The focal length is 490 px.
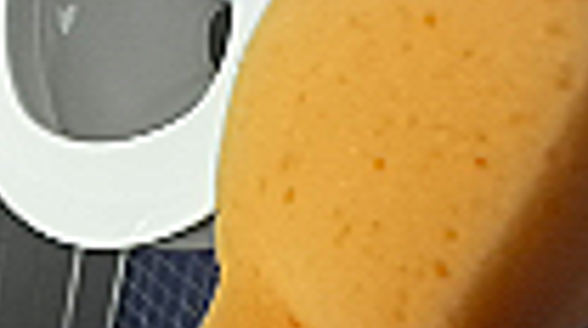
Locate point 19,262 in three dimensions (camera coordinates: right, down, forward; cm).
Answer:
(-53.8, 19.5, 98.3)

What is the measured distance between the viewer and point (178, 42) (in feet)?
1.859

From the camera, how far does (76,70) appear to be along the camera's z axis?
20.49 inches

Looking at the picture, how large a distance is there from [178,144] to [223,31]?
35.0 cm

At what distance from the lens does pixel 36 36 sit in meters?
0.496

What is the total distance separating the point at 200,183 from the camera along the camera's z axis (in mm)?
253

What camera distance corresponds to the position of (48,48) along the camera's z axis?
1.657 ft

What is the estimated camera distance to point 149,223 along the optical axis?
11.34 inches

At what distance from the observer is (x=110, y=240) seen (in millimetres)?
319

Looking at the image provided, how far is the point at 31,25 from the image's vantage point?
0.491m

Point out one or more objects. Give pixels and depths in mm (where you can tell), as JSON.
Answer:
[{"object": "sponge", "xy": [455, 155]}, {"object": "toilet", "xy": [115, 189], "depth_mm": 310}]

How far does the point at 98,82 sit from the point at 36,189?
0.158 meters

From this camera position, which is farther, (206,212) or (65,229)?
(65,229)

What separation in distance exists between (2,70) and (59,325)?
0.811 meters

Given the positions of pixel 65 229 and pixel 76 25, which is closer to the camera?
pixel 65 229

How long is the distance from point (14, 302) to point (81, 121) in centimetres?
68.7

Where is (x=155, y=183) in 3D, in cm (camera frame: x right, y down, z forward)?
(-7.7, 1.1, 27.9)

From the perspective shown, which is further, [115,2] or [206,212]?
[115,2]
